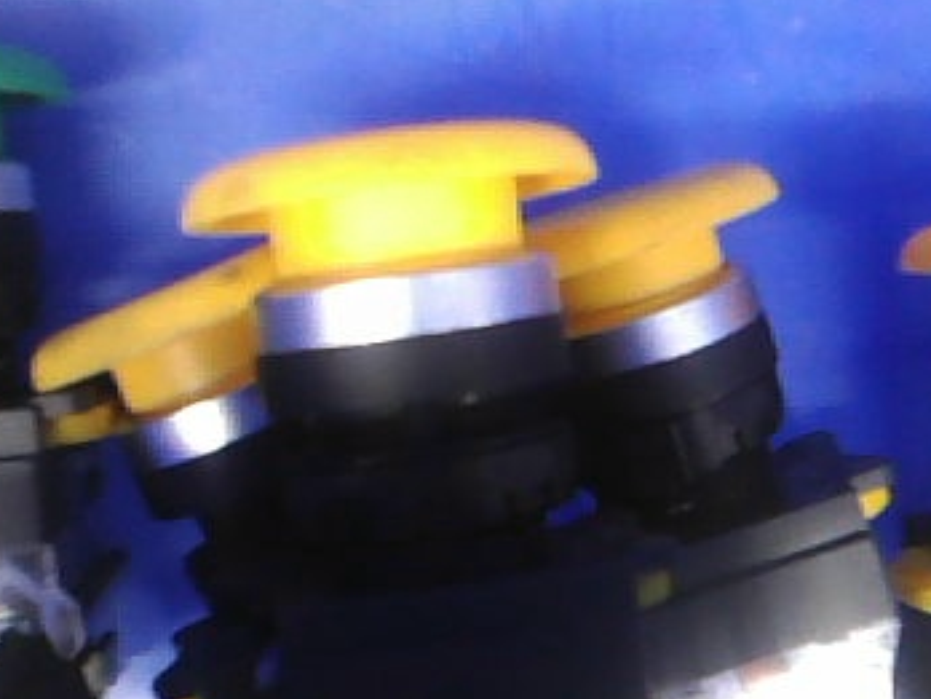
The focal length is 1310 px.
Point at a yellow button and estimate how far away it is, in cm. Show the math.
Location: (410, 196)
Edge pixels: (185, 221), (592, 178)
Apparent span = sqrt((592 - 185)**2 + (221 - 178)**2) = 409 px
Actual span ~ 3.8 cm
Distance from the camera = focal length * actual span / apparent span = 1310 * 3.8 / 409 = 12.2 cm
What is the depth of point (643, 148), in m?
0.166
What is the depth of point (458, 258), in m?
0.117
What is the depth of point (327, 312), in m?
0.117
